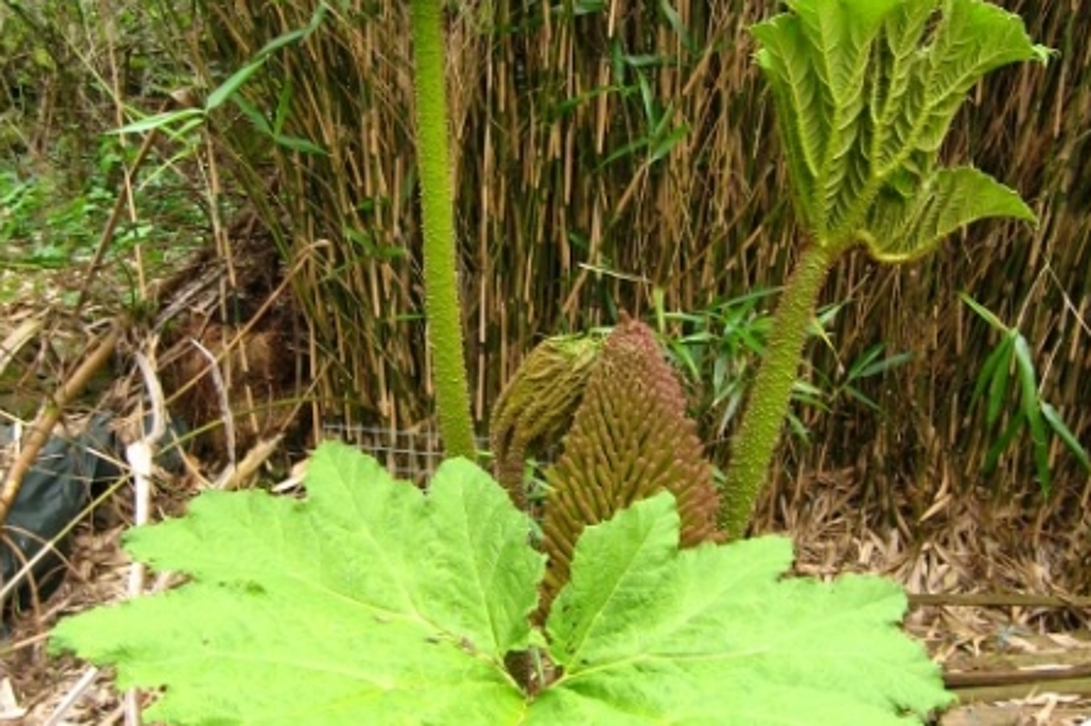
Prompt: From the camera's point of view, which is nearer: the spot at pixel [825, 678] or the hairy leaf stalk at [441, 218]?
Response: The spot at pixel [825, 678] is closer.

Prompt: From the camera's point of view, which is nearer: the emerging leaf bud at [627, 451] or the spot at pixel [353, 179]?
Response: The emerging leaf bud at [627, 451] is closer.

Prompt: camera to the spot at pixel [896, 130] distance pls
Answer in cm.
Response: The spot at pixel [896, 130] sits about 174.5 cm away.

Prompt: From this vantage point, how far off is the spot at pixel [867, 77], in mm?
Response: It's 1731 mm away.

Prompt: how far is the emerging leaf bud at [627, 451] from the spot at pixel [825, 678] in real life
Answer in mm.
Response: roughly 319 mm

